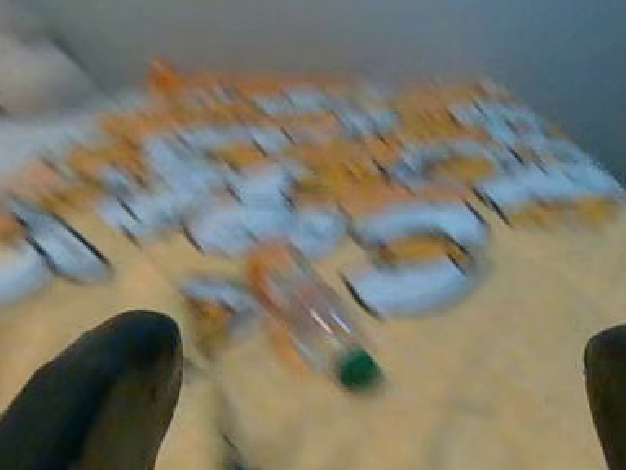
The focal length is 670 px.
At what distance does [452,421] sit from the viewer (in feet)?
1.420

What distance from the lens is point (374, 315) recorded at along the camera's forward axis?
54.4cm

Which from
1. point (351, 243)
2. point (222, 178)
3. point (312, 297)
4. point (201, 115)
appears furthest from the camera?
point (201, 115)

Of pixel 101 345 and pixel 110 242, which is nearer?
pixel 101 345

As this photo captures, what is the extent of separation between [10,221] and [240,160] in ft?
1.057

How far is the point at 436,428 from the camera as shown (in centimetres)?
42.9

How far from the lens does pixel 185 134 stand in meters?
1.120

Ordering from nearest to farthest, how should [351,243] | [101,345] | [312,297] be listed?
[101,345] → [312,297] → [351,243]

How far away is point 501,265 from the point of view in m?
0.609

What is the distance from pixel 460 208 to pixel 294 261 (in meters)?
0.264

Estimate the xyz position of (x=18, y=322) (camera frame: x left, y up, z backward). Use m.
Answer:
(0.219, -0.066, -0.495)

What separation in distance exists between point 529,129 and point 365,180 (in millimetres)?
341

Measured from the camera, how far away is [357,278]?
60.4 cm

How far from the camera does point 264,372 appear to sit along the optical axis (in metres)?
0.483

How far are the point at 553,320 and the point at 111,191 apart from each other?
1.916 ft

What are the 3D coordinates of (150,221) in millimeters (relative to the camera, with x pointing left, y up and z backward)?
(185, 14, -770)

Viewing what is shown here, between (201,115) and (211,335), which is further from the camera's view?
(201,115)

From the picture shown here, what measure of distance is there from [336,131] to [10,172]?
0.503 metres

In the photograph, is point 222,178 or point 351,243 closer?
point 351,243

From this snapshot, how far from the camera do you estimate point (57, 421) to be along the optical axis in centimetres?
6.8

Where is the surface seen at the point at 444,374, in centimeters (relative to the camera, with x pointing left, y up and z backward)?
(-9.5, -10.1, -47.1)

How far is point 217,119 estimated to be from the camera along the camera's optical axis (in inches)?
47.36
